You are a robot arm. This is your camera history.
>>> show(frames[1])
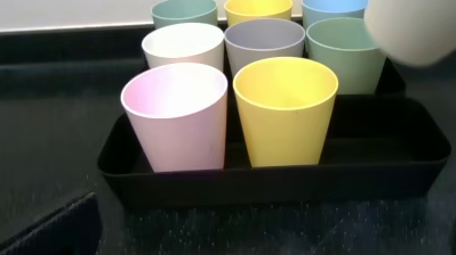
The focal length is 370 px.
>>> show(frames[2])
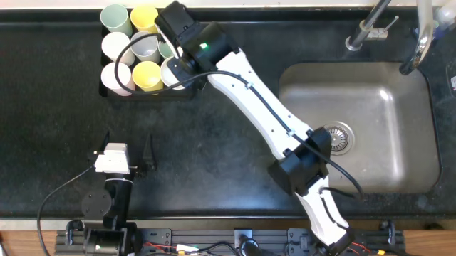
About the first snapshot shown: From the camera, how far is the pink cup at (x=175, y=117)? 24.0 cm
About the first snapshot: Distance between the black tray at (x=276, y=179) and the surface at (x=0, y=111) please 34.5 cm
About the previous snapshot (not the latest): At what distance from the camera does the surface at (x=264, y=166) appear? 25.5 cm
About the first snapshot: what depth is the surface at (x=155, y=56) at 33.4 cm
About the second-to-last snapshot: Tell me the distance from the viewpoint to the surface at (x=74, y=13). 49.0 cm
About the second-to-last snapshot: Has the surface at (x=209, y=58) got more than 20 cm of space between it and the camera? Yes
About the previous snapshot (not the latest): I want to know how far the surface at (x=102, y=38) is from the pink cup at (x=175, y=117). 30.9 cm
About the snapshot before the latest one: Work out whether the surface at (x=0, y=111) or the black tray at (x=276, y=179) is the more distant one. The surface at (x=0, y=111)
